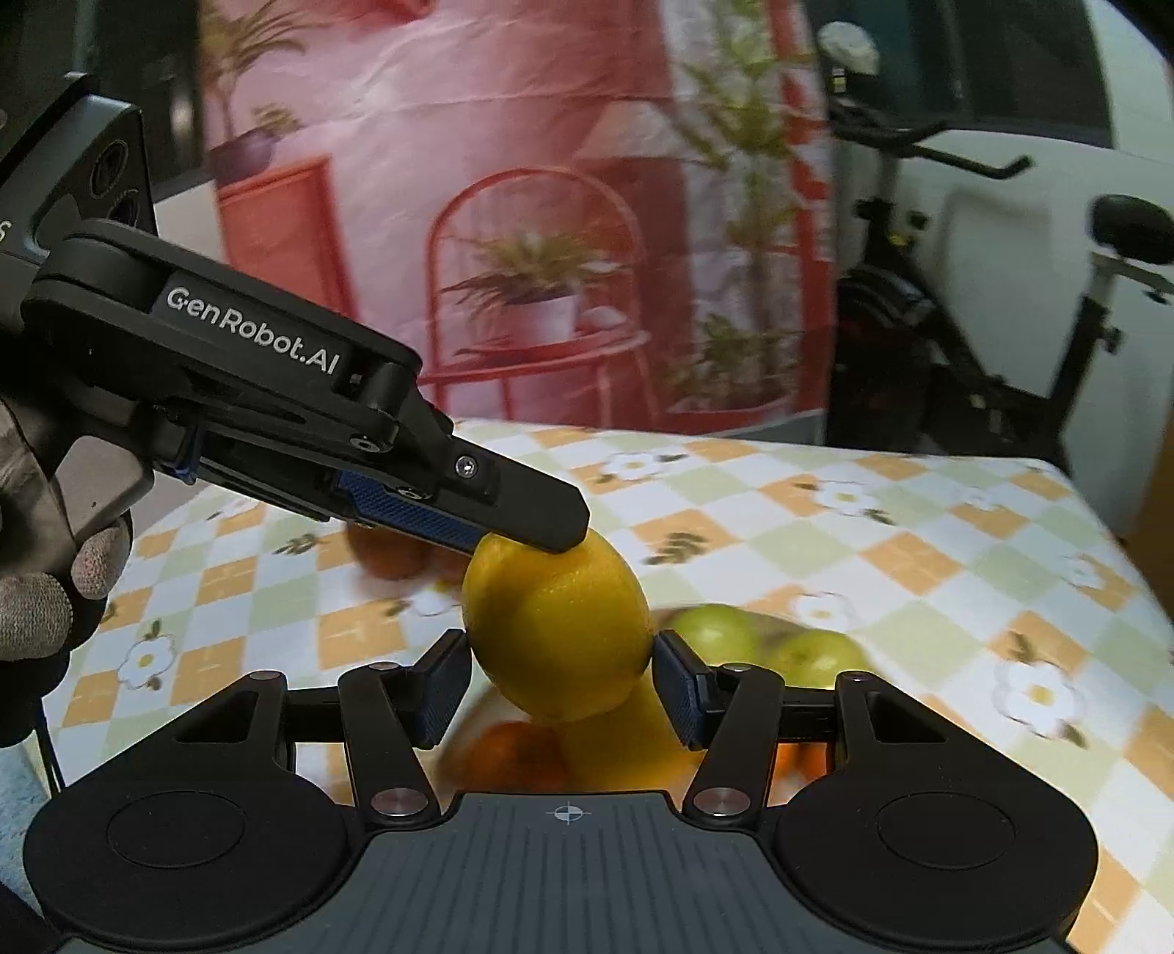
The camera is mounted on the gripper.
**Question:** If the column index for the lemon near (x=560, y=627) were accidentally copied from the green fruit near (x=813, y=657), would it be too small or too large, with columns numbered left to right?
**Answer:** too large

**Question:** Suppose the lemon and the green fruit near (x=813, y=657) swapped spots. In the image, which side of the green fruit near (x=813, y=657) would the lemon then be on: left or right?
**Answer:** right

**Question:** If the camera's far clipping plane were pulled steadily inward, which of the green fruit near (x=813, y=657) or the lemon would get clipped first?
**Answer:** the green fruit

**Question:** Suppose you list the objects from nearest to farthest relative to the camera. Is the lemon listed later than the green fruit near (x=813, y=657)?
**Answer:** no

